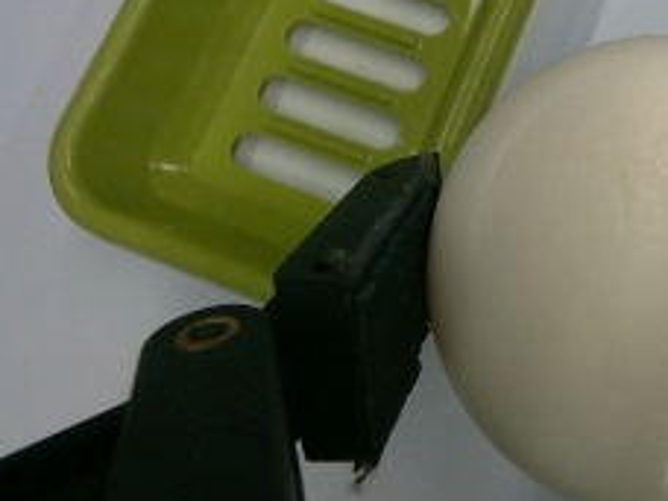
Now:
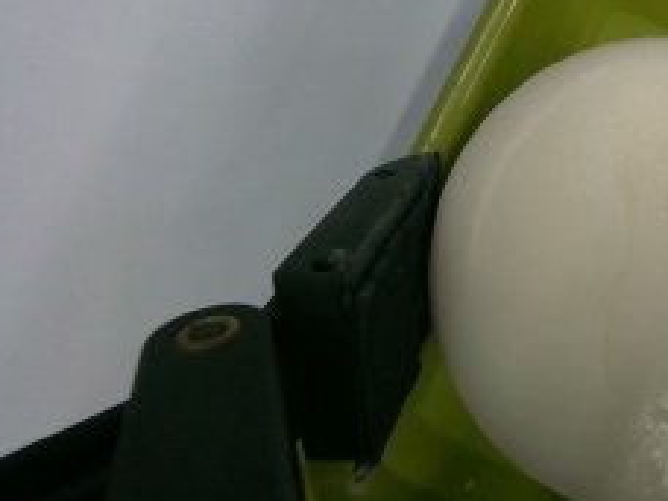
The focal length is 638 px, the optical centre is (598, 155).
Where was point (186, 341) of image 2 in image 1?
on the gripper
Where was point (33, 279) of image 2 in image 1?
out of view
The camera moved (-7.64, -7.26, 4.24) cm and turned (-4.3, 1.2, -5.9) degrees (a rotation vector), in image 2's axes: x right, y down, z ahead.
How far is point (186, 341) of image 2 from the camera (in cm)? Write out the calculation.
In image 1: it moves with the camera, so can't triangulate
Depth ≈ 6.3 cm
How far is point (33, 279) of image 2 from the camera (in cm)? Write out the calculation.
In image 1: out of view, so can't triangulate
Depth ≈ 14.0 cm
